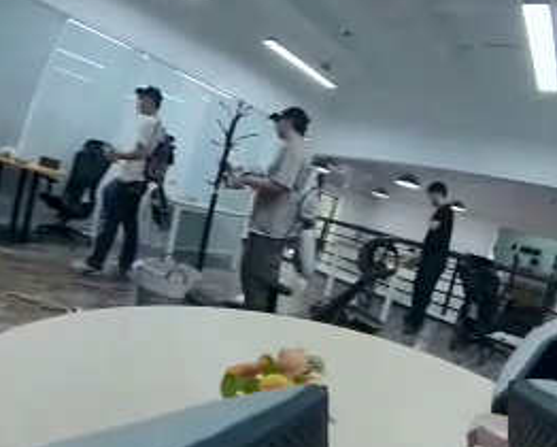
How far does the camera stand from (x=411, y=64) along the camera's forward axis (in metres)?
4.37

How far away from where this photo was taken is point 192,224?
468.9cm

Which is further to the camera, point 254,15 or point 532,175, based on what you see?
point 254,15

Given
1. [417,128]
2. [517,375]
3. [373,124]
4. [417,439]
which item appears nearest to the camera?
[517,375]

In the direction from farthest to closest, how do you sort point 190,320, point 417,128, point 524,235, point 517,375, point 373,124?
point 373,124 → point 417,128 → point 524,235 → point 190,320 → point 517,375

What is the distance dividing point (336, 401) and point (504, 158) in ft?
14.02

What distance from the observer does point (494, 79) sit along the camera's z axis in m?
3.52

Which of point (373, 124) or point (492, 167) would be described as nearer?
point (492, 167)

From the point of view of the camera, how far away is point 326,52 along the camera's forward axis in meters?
4.76

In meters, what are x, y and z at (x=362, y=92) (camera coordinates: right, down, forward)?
(1.321, -2.286, 5.273)

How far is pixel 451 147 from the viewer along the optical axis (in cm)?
405.2

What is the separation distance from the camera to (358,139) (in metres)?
5.26

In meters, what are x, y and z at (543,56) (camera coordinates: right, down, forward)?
(1.947, -1.409, 1.777)

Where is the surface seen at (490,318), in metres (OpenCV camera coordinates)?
(1.842, 0.896, 2.396)

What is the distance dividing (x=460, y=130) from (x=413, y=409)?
14.729ft

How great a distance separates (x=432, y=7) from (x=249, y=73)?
282.6 cm

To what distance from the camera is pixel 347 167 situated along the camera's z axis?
18.990 ft

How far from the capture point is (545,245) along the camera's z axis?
3.43 meters

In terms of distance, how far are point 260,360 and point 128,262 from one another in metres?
3.57

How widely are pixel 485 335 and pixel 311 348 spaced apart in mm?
2660

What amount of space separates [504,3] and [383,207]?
3573 mm

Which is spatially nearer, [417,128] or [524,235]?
[524,235]

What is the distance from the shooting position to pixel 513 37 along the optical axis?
8.818ft
